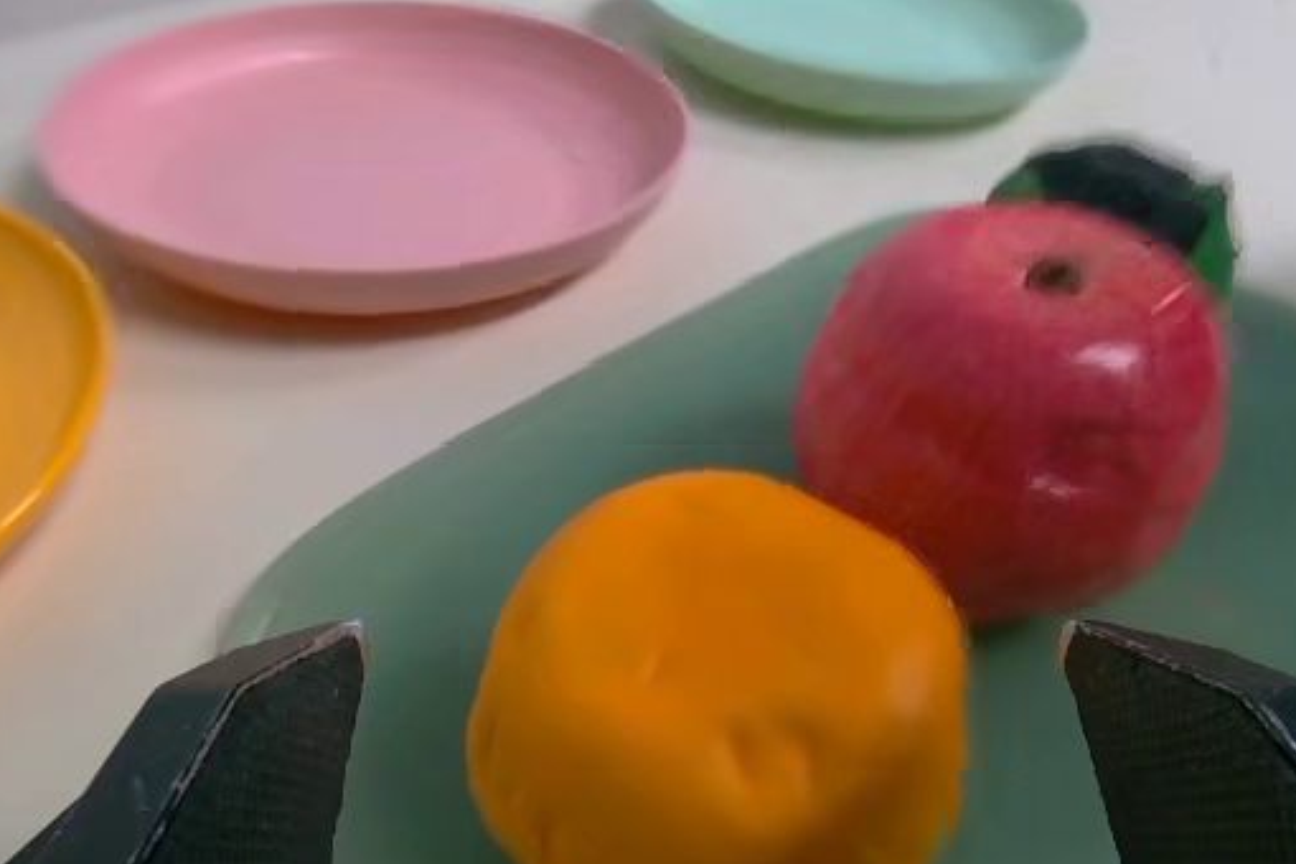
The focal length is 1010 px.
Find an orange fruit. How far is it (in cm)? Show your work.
Pixel: (715, 712)
Opposite edges: (505, 608), (938, 848)
Apparent span = √((938 − 505)² + (848 − 608)²) = 495 px
True span ≈ 6.2 cm
Depth = focal length × true span / apparent span = 1010 × 6.2 / 495 = 12.7 cm
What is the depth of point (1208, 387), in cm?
16.8
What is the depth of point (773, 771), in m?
0.116
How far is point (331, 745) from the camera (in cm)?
9.2
